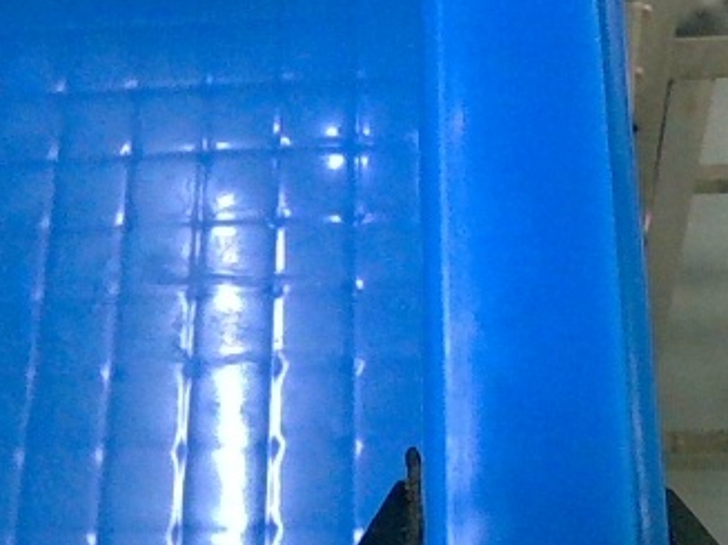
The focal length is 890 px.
How far from the camera would you say the surface at <453, 454> is? Roughly is fine. Answer in a sentence.
Answer: Measured from the camera, the surface at <453, 454> is 7 cm away.
Distance, the surface at <364, 154> to the surface at <453, 454>? Roughly is fine. Answer in a sentence.
Answer: The distance of the surface at <364, 154> from the surface at <453, 454> is about 19 cm.
Is the surface at <208, 94> or the surface at <582, 87> the nearer one? Answer in a sentence.
Answer: Measured from the camera, the closer of the surface at <208, 94> and the surface at <582, 87> is the surface at <582, 87>.
is the surface at <364, 154> closer than 20 cm to the camera
(Y/N)
Answer: N
Would you say the surface at <125, 201> or the surface at <571, 167> is farther from the camera? Answer in a sentence.
Answer: Looking at the surface at <125, 201> and the surface at <571, 167>, the one further back is the surface at <125, 201>.
Range to the surface at <366, 283>? Roughly is fine. Answer in a sentence.
Answer: The distance between the lens and the surface at <366, 283> is 24 cm.
Measure how far the surface at <582, 87> and the surface at <125, 201> are from each other. Roughly is fine. Answer in a sentence.
Answer: Measured in 3D, the distance from the surface at <582, 87> to the surface at <125, 201> is 20 cm.
